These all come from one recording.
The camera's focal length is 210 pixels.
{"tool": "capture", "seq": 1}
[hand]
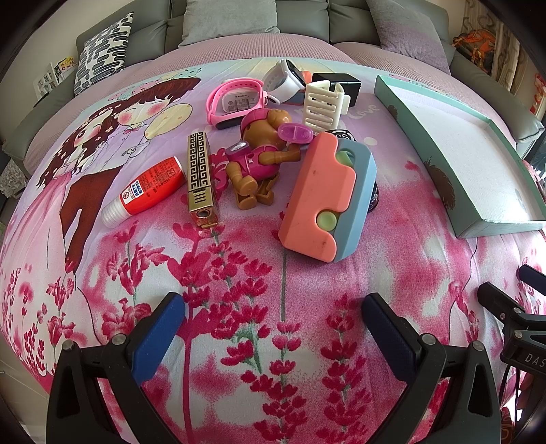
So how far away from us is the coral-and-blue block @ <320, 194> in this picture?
It's about 10.4 cm away.
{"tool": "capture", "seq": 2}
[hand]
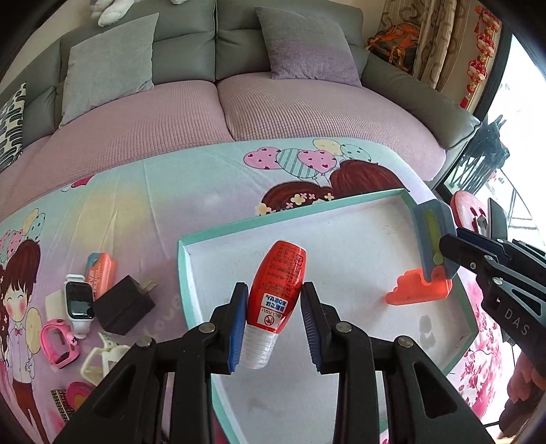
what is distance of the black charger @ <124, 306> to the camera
Somewhere near 13.7 cm.
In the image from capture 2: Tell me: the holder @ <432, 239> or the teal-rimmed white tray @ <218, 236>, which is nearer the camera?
The holder is nearer the lens.
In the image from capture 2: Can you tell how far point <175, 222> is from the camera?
Maybe 22.5 cm.
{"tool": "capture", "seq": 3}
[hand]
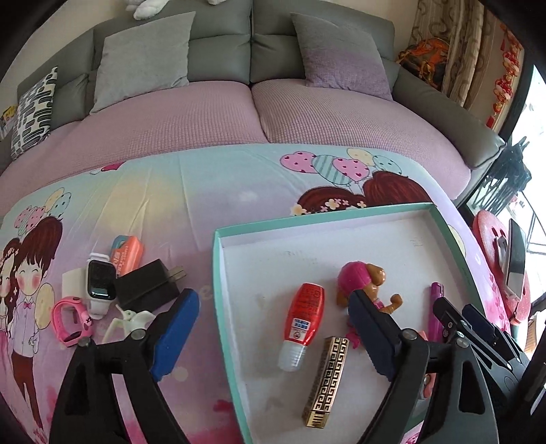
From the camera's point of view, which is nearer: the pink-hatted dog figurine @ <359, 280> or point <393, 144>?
The nearer one is the pink-hatted dog figurine @ <359, 280>.
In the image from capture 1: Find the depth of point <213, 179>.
13.5 cm or so.
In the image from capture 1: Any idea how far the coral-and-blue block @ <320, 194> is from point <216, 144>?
Roughly 11.5 cm.
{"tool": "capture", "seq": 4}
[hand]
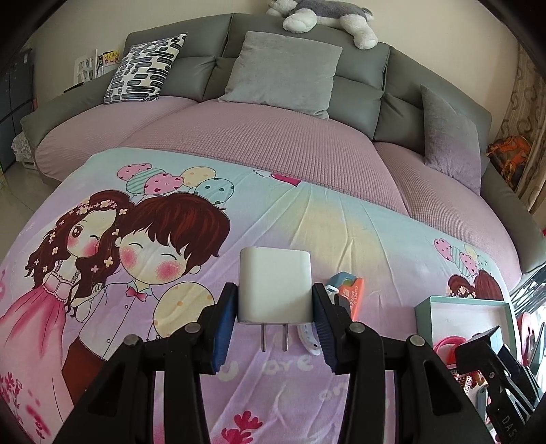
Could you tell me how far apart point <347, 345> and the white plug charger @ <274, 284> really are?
It's about 5.0 cm.
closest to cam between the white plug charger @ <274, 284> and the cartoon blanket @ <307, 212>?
Closer: the white plug charger
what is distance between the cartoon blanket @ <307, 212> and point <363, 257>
Approximately 10.2 cm.
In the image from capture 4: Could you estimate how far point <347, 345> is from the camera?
About 6.9 cm.
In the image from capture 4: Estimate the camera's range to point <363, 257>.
Approximately 25.9 cm.
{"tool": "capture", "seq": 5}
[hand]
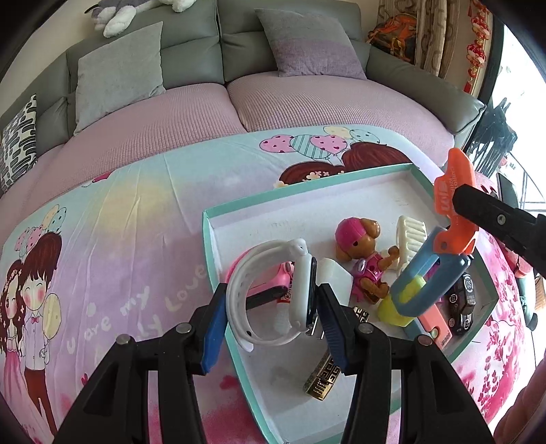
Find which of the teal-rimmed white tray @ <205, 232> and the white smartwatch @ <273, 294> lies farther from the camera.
It's the teal-rimmed white tray.
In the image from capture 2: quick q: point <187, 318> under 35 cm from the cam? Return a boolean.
True
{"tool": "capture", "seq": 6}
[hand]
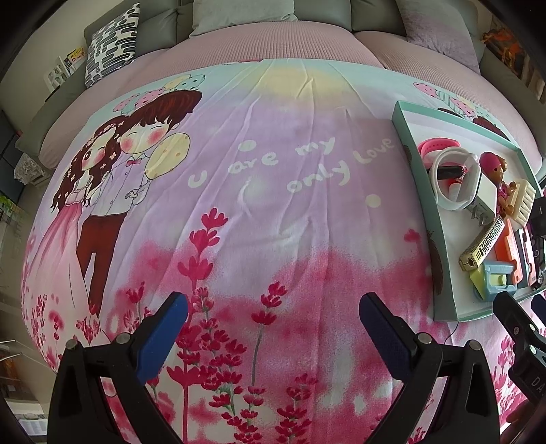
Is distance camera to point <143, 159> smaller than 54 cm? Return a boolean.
True
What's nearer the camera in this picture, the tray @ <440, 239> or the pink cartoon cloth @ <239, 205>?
Closer: the tray
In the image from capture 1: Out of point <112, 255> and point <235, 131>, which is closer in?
Point <112, 255> is closer.
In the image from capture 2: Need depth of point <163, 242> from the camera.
21.0 cm from the camera.
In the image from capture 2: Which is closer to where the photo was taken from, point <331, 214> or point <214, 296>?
Point <214, 296> sits closer.
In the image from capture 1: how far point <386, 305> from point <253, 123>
My estimate is 13.8 cm.
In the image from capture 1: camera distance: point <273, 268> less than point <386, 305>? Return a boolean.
False
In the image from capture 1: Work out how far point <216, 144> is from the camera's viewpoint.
Its depth is about 16.9 cm.
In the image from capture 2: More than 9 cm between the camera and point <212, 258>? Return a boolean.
True
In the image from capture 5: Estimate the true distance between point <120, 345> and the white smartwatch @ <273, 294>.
Close to 11.2 cm.
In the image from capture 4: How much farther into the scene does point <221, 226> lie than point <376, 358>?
by 19.7 cm
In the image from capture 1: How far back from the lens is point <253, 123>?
Somewhere near 13.1 cm.
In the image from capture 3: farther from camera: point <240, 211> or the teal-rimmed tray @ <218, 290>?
Point <240, 211> is farther.
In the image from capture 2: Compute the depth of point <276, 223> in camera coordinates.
Maybe 21.3 cm.
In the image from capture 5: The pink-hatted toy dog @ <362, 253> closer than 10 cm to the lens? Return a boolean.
False
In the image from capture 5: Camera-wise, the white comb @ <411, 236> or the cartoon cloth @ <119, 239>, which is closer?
It looks like the white comb is nearer.
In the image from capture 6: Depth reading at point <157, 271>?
15.9 cm.
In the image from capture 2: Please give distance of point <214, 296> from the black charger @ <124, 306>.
That's roughly 8.4 cm.
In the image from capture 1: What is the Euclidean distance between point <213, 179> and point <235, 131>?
Best guess: 7.3 cm.
